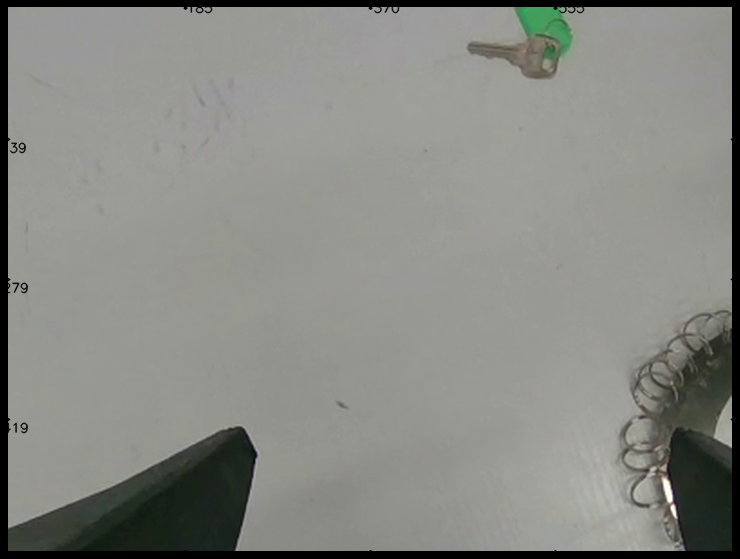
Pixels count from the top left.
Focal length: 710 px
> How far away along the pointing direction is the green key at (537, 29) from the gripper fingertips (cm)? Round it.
32 cm.
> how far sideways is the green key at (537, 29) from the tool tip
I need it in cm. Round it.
Right 4 cm.
